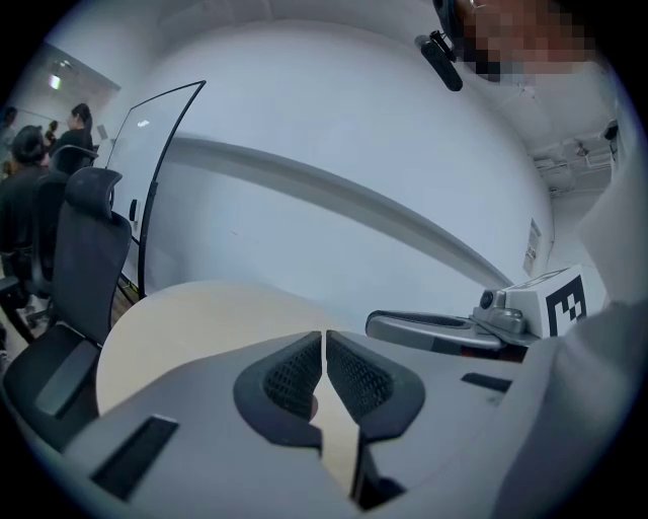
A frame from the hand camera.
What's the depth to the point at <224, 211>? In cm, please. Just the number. 91.0
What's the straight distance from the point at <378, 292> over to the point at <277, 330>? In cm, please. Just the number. 68.3
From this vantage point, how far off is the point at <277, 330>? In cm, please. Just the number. 58.5
